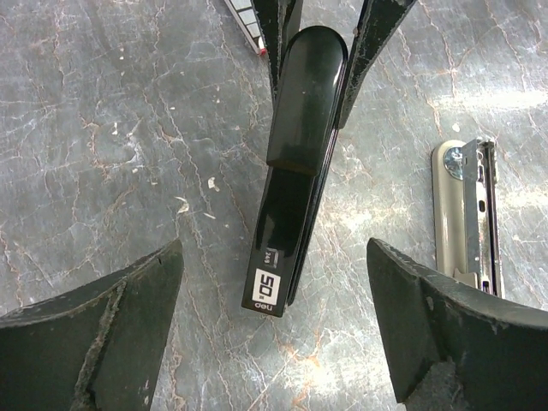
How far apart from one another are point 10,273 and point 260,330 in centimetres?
15.3

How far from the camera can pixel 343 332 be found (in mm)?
218

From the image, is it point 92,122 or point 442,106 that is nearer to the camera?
point 92,122

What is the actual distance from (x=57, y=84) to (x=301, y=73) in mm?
189

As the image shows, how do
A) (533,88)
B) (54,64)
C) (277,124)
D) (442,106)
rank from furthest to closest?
(533,88) > (442,106) > (54,64) > (277,124)

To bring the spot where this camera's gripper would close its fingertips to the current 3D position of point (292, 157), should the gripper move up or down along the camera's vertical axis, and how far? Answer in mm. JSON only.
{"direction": "up", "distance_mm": 41}

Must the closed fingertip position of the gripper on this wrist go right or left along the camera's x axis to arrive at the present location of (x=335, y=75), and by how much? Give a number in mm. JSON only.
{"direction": "right", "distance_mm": 26}

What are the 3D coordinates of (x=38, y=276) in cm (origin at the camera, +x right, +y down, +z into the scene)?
(-14.4, 4.2, 19.9)

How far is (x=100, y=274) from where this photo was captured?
204mm

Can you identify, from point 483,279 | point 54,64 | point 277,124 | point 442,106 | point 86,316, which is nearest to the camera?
point 86,316

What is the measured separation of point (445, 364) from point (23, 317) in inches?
3.78

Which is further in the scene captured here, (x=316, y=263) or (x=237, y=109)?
(x=237, y=109)

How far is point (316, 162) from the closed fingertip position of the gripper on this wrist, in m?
0.044

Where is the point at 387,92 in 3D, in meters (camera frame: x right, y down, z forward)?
(0.089, -0.093, 0.274)

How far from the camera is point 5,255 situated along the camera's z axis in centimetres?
19.9

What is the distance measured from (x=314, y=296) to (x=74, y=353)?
0.549 feet

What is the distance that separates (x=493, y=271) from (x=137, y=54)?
292 millimetres

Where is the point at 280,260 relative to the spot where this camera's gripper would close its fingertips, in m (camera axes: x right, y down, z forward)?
(0.003, 0.008, 0.023)

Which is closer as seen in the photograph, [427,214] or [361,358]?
[361,358]

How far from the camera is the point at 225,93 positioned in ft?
0.822

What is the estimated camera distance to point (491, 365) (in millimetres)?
64

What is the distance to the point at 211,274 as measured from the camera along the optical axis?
0.215 metres

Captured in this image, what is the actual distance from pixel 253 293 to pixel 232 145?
111 millimetres

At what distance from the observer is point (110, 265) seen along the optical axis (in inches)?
8.13

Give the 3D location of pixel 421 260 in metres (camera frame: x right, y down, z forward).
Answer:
(0.102, 0.039, 0.239)

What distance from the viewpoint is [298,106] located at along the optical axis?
0.481 ft

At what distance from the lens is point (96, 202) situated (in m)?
0.215
